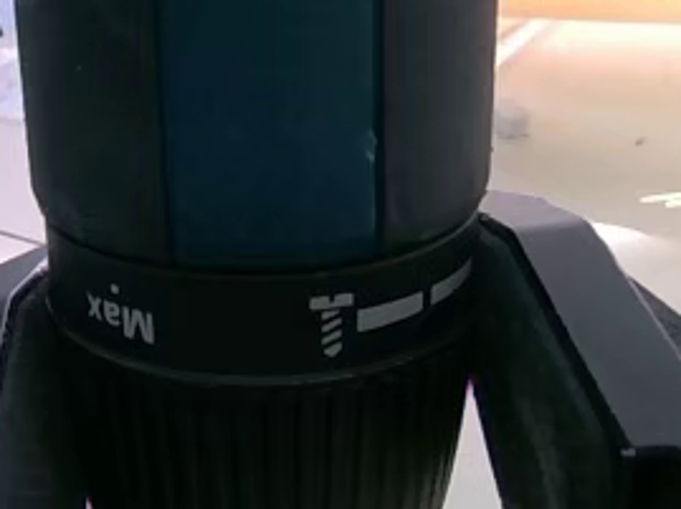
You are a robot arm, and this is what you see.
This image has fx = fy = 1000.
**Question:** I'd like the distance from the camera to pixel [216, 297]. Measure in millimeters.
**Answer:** 72mm.

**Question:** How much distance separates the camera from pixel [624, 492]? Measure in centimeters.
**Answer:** 6.6cm.

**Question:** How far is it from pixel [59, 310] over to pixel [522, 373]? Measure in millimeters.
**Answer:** 37mm.

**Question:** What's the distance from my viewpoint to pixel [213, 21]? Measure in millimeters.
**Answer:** 66mm.

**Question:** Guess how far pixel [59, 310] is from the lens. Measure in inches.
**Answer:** 3.2in.

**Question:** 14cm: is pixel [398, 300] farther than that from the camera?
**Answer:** No.

